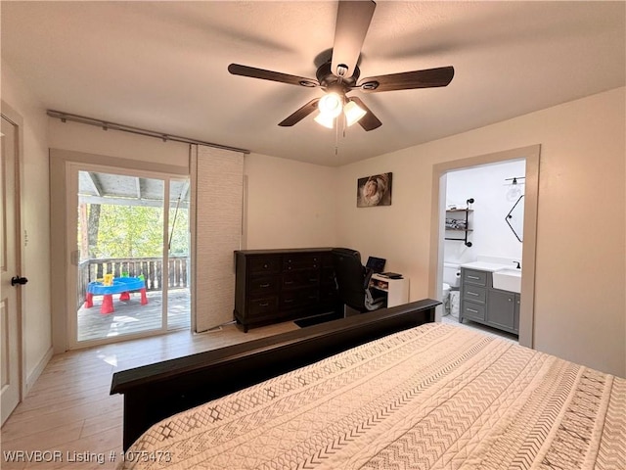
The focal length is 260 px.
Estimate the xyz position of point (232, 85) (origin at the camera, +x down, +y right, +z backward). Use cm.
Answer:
(-110, -60, -190)

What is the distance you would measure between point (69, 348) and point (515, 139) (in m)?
4.84

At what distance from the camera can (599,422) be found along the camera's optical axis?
3.02ft

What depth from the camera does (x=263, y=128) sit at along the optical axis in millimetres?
2730

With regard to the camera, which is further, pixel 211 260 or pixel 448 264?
pixel 448 264

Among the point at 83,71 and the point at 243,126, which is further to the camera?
the point at 243,126

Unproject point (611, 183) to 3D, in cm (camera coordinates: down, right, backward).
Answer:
(-37, 217, -187)

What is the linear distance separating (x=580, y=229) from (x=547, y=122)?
3.01 ft

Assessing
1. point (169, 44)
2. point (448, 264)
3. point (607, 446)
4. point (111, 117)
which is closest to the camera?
point (607, 446)

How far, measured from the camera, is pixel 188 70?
5.66 ft

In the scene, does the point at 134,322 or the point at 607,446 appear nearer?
the point at 607,446

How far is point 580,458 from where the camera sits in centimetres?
78

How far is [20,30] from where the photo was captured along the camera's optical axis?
1396 millimetres

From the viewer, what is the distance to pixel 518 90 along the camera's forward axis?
6.19ft

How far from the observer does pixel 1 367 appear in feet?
5.46

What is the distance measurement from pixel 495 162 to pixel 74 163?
165 inches

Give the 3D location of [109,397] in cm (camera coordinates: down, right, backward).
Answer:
(125, -158, -199)

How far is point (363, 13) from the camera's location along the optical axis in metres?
1.01

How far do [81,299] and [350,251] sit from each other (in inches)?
119

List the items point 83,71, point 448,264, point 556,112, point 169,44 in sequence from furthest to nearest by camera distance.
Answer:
point 448,264, point 556,112, point 83,71, point 169,44

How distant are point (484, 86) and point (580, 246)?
144 cm

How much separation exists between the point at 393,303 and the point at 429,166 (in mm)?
1685

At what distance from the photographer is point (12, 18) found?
4.30 ft
